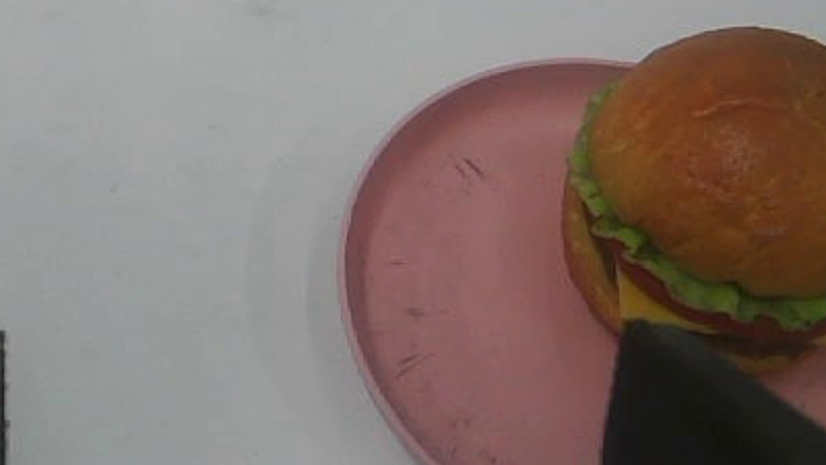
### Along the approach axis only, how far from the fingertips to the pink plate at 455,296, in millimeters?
240

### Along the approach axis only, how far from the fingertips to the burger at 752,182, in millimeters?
183

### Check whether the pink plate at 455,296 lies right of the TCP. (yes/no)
yes

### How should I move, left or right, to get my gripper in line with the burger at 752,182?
right

